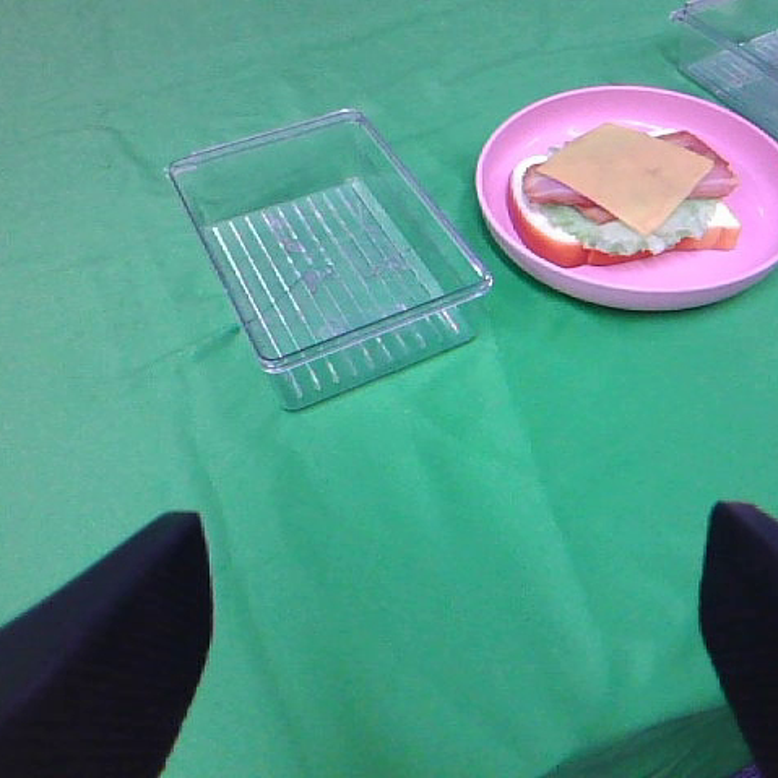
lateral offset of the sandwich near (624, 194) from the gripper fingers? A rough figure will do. Right 11 cm
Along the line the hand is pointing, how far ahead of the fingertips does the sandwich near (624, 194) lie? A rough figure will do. 40 cm
